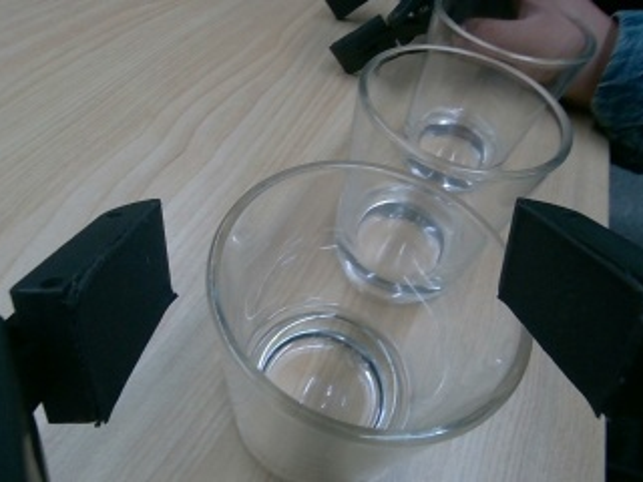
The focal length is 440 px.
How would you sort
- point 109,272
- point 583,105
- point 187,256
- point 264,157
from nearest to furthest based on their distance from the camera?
point 109,272 → point 187,256 → point 264,157 → point 583,105

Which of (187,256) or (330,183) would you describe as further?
(187,256)

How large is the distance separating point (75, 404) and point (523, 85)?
0.18 meters

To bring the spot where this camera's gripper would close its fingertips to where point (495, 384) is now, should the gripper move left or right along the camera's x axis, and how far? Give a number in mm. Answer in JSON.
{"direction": "right", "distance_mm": 34}

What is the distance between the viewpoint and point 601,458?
168mm

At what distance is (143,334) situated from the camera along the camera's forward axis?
0.09m

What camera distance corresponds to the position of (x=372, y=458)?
0.10m

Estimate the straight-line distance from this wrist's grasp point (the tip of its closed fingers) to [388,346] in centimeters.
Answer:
8.7

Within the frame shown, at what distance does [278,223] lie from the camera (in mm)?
129

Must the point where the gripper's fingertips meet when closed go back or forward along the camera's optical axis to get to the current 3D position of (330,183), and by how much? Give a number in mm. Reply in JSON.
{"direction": "forward", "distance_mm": 23}

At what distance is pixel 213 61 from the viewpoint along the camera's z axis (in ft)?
0.98

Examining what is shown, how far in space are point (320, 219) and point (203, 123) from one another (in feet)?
0.48

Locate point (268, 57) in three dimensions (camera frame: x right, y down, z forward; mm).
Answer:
(-39, -133, 314)

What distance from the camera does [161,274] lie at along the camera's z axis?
0.10m

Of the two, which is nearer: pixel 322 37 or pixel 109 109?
pixel 109 109

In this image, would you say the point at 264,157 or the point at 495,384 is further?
the point at 264,157

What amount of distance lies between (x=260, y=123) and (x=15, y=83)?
14.8 centimetres

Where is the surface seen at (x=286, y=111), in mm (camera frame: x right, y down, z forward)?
(-23, -83, 278)

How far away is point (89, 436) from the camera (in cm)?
14.4

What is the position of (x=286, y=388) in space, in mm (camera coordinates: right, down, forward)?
(-13, 56, 165)

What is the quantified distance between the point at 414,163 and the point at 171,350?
4.48 inches

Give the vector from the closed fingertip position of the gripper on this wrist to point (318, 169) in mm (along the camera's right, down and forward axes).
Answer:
(-3, -16, 16)

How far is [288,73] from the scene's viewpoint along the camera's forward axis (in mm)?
307

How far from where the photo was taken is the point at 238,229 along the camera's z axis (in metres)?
0.11

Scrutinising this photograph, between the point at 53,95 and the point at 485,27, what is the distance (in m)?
0.26

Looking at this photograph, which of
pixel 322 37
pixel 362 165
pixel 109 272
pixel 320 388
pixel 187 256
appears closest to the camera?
pixel 109 272

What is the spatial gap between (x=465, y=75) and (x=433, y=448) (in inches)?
5.80
